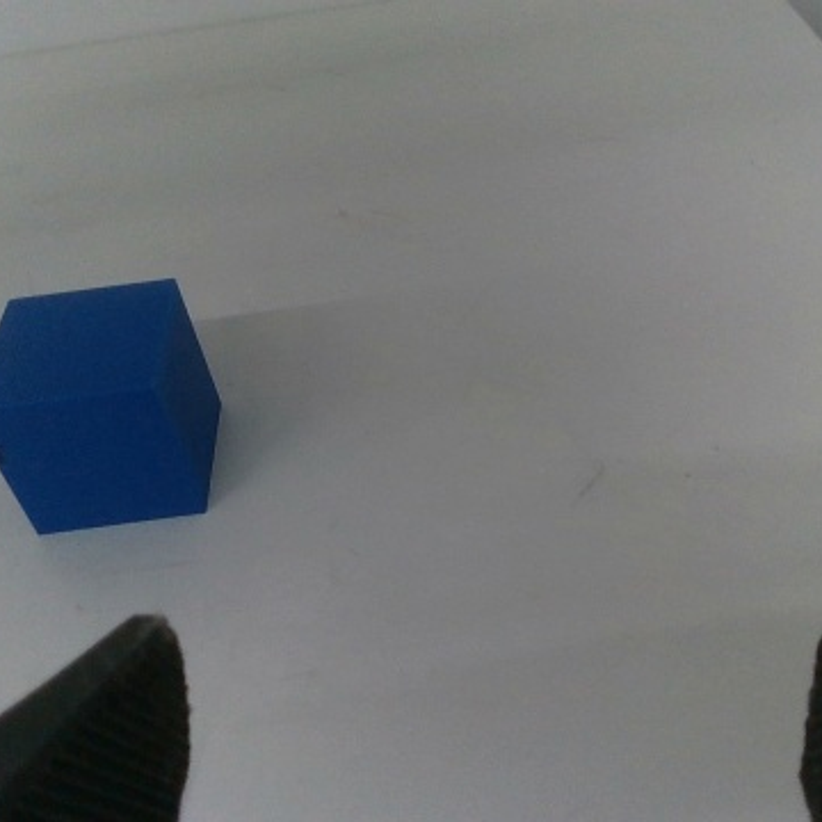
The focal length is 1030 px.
**Question:** In which lateral direction, left or right, does the blue cube near (92,409) sit relative to the gripper?
**Answer:** Left.

**Question:** How far forward must the end effector still travel before its fingertips draw even with the blue cube near (92,409), in cm?
**Answer:** Around 16.1 cm to go.

